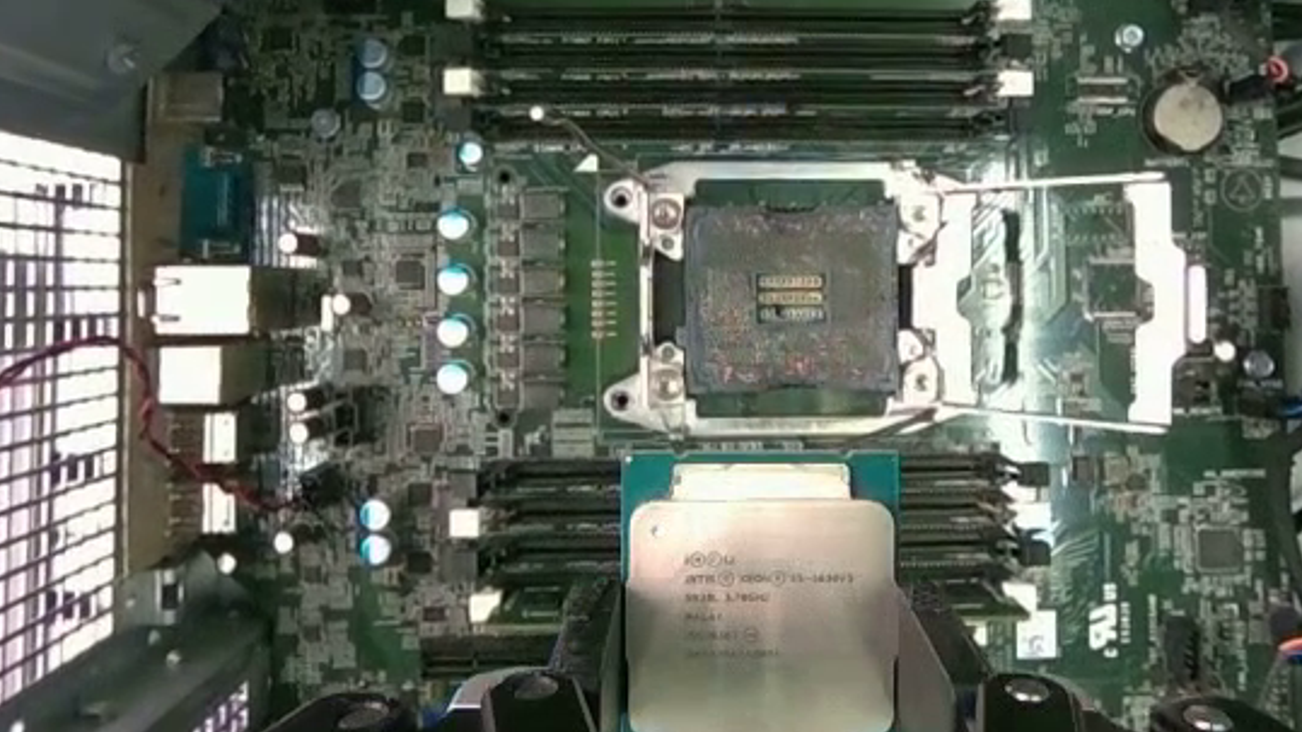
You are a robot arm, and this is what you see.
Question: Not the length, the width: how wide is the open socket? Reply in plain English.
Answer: About 8.6 cm across.

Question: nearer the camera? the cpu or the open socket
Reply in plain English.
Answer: That's the cpu.

